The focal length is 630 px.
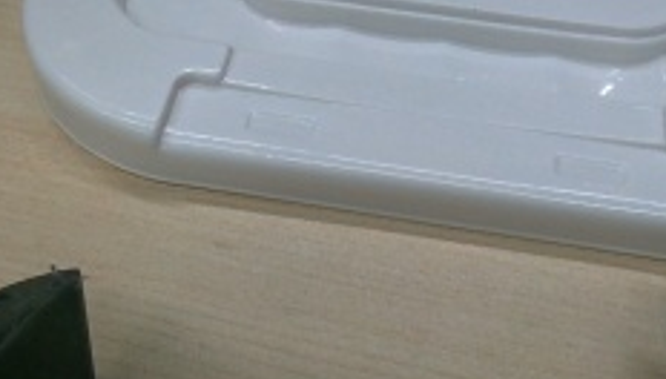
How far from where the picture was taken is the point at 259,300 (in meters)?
0.103

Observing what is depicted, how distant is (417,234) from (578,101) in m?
0.038

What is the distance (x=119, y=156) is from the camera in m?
0.112

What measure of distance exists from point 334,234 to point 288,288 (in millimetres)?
13

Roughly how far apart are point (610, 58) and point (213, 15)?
78 mm

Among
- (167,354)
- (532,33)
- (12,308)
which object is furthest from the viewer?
(532,33)

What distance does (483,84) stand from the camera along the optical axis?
0.388 ft

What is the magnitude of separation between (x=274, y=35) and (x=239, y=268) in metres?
0.049

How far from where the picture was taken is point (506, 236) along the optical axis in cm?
10.8

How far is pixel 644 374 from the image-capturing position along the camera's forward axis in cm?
9.5

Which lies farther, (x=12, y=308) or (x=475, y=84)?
(x=475, y=84)

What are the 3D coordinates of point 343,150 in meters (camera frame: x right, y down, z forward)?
(0.002, -0.006, 0.106)

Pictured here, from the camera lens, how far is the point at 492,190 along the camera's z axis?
0.336 feet

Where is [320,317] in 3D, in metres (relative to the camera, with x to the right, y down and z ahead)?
(-0.002, 0.021, 0.101)

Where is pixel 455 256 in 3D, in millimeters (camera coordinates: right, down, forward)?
(21, 12, 107)

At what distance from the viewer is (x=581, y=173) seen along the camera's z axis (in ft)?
0.339

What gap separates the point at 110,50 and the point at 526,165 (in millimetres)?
76

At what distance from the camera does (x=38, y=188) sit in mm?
115

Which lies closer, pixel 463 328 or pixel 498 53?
pixel 463 328

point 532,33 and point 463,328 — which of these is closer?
point 463,328

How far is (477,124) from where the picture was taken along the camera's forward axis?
10.9 cm

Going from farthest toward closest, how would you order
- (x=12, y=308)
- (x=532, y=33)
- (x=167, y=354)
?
(x=532, y=33), (x=167, y=354), (x=12, y=308)

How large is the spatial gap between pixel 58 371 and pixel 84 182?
0.166 ft
